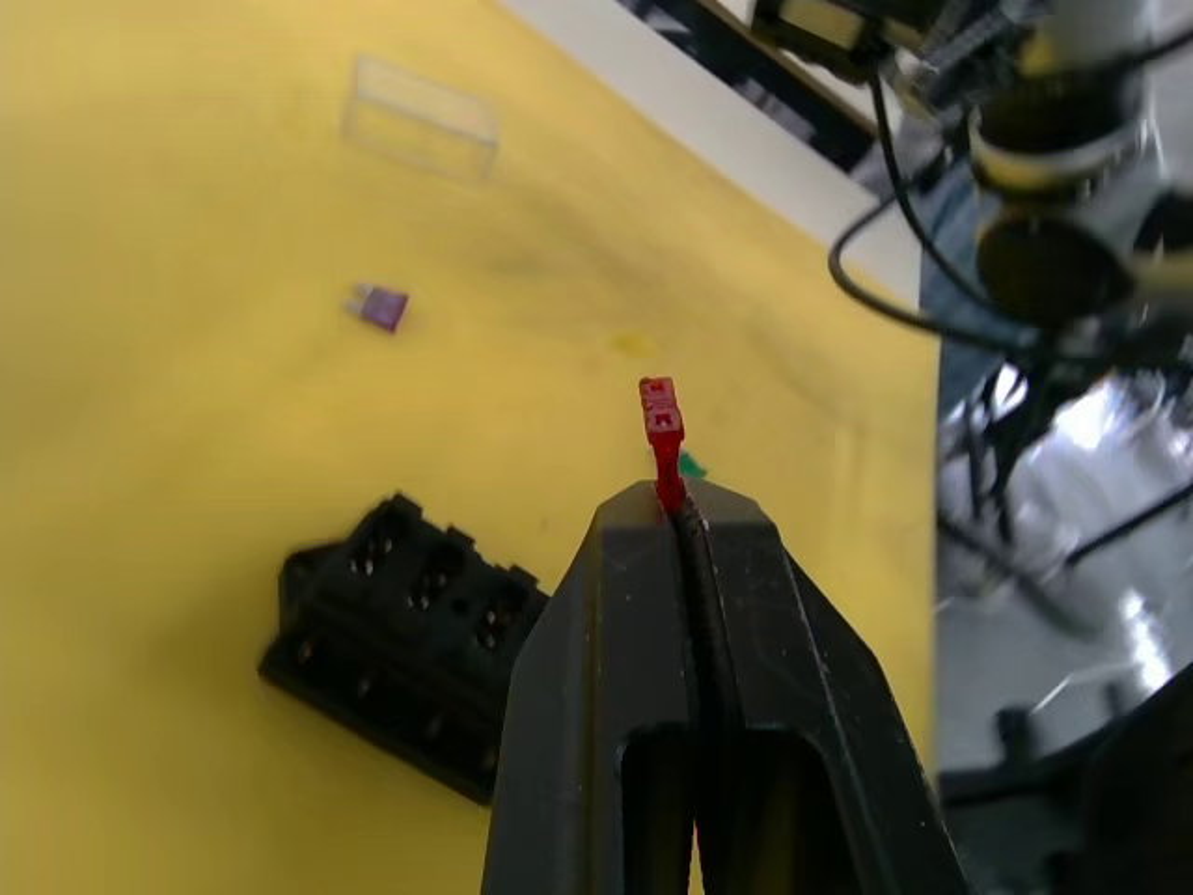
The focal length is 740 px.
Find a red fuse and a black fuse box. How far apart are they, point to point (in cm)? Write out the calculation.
Red fuse: pixel (660, 411), depth ≈ 9.7 cm
Black fuse box: pixel (403, 633), depth ≈ 16.2 cm
Difference across the image ≈ 7.0 cm
Depth difference = 16.2 − 9.7 = 6.5 cm
Total distance = √(difference across the image² + depth difference²) = √(7.0² + 6.5²) = 9.6 cm
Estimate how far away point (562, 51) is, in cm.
52.0
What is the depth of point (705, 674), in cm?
6.4
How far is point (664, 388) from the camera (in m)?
0.104
